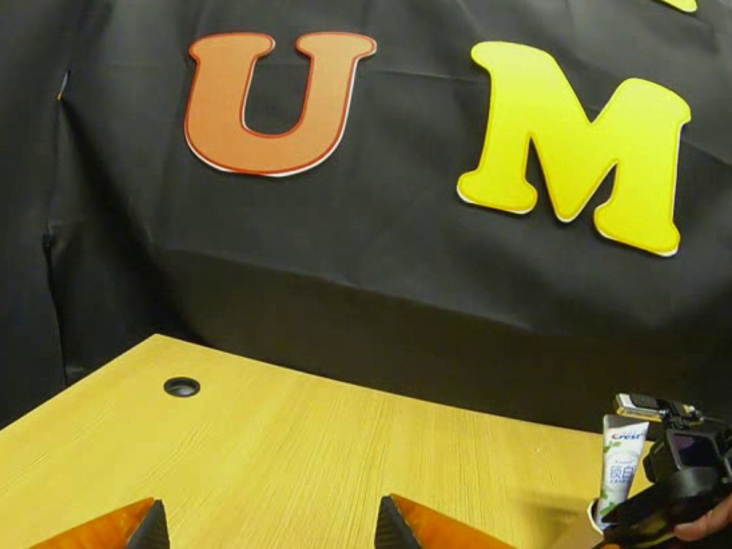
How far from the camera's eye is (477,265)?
616 millimetres

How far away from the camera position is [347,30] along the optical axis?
0.579 metres

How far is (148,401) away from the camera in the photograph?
19.31 inches

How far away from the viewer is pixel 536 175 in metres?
0.586

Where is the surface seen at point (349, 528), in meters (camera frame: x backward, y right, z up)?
(-0.358, -0.006, -0.285)

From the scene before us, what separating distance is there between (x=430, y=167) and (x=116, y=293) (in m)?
0.589

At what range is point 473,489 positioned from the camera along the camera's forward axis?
0.469 meters

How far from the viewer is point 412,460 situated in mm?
508

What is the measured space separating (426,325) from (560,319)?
21.2 centimetres

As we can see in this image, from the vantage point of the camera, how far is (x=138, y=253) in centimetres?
65.6

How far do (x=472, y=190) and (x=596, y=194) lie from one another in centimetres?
19.5

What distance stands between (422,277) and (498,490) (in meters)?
0.355

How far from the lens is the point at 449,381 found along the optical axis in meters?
0.667

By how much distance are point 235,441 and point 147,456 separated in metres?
0.112

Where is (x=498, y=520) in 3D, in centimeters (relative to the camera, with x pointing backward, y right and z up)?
(-41.4, 17.5, -31.7)

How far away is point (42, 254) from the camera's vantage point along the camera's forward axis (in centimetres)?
62.0

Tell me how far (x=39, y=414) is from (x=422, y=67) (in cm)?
76.5

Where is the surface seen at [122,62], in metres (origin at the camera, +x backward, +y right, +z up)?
(-0.580, -0.394, 0.450)
